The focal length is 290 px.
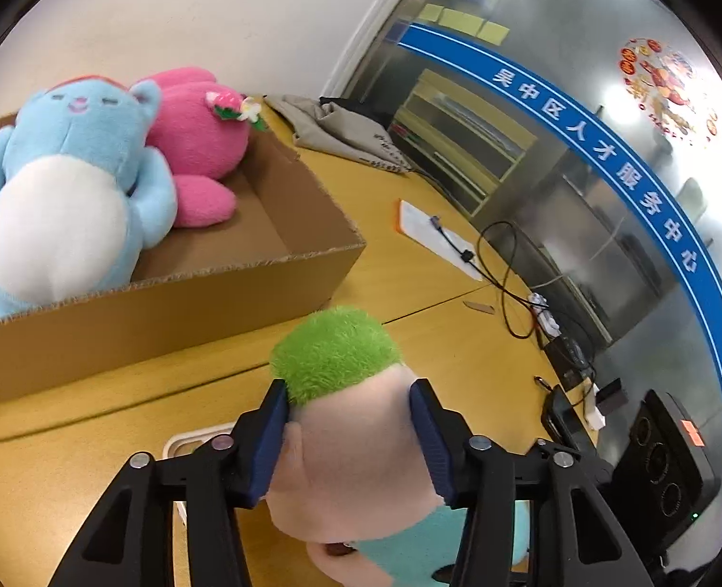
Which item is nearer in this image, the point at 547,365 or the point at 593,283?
the point at 547,365

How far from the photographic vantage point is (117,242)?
4.86 inches

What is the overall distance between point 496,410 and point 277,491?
0.282 metres

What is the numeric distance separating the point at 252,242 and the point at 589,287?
70.7 cm

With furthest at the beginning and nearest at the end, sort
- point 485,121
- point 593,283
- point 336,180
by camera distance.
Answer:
1. point 485,121
2. point 593,283
3. point 336,180

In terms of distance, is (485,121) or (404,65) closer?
(485,121)

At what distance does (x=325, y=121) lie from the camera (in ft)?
1.788

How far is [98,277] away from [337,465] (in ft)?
0.515

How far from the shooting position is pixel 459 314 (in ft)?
1.257

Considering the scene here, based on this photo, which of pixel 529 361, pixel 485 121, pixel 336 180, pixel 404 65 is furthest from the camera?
pixel 404 65

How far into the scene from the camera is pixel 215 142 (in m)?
0.230

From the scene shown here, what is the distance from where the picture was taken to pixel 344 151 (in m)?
0.565

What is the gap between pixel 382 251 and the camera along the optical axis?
390mm

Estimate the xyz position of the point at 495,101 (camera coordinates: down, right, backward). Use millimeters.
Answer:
(-508, 356, -592)

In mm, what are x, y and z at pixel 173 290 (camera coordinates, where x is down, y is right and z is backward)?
(-3, -93, -124)

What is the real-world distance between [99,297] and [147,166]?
12.9 cm

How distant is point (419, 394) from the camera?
0.346ft

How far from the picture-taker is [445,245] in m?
0.497

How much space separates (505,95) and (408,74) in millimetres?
346

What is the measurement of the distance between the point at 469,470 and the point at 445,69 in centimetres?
95.2

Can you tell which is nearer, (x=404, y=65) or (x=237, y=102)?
(x=237, y=102)

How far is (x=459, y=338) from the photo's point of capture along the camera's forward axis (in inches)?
13.72

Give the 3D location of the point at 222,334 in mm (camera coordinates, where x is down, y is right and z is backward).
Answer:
(29, -100, -193)
